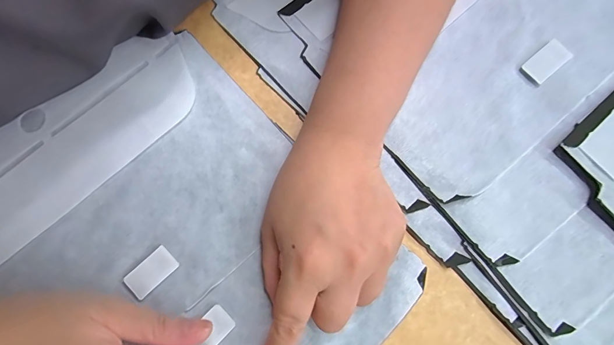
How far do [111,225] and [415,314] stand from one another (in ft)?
0.700

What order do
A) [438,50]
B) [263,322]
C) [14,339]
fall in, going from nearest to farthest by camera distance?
[14,339], [263,322], [438,50]

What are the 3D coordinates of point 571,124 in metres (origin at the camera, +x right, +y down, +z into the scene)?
(0.188, -0.034, 0.247)

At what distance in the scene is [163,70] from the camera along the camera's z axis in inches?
10.17

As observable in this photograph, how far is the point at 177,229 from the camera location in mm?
237

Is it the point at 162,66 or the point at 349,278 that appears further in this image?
the point at 162,66

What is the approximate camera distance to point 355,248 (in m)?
0.187

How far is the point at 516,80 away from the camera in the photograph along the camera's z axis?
9.93 inches

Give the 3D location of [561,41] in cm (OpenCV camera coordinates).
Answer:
(18.5, -9.5, 25.2)

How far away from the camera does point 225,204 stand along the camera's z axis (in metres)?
0.241

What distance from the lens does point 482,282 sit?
0.766ft

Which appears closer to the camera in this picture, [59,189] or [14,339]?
[14,339]

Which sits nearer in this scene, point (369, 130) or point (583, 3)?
point (369, 130)

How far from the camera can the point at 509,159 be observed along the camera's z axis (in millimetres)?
241

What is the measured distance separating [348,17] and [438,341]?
22.0 centimetres

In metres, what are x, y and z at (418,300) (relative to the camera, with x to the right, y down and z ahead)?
(0.075, 0.086, 0.235)

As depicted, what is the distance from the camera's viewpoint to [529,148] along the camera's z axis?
0.796ft

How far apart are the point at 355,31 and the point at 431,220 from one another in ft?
0.451

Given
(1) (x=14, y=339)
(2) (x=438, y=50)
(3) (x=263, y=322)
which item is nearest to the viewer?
(1) (x=14, y=339)

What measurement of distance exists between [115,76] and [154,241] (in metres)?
0.128

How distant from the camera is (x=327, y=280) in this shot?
18.7 centimetres

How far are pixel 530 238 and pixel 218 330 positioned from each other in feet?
0.707

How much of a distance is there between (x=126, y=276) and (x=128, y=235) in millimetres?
26
